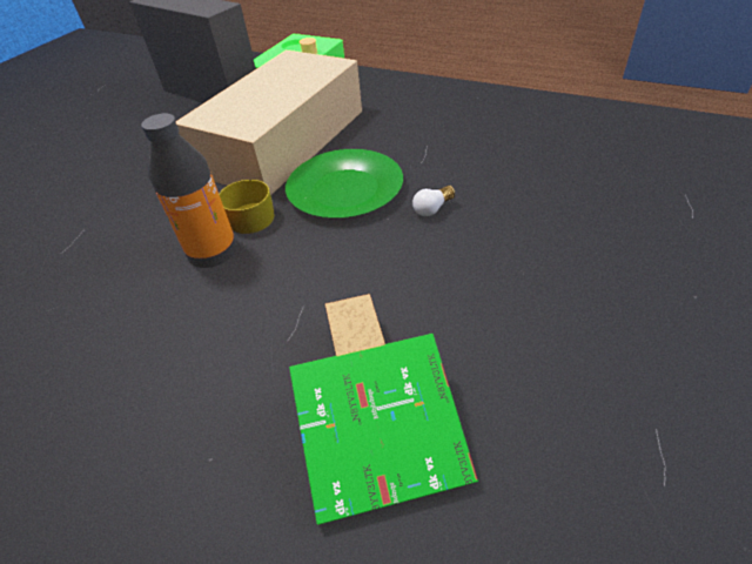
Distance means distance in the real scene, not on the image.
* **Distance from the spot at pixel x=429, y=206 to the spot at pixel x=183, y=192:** 263 millimetres
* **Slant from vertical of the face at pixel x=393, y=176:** 76°
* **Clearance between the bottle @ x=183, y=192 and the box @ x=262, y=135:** 81 millimetres
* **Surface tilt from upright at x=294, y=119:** 1°
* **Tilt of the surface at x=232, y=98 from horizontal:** 0°
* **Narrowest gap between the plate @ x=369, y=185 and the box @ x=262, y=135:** 10 millimetres
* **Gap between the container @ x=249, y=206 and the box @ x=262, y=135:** 14 millimetres
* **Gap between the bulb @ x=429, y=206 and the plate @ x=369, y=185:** 25 millimetres
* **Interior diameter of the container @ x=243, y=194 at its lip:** 59 millimetres
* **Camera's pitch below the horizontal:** 46°
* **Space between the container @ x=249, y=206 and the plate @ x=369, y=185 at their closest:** 20 millimetres
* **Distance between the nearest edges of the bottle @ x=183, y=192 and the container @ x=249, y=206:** 7 millimetres
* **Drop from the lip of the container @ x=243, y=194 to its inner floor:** 34 millimetres
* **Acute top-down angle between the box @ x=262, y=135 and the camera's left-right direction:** 62°
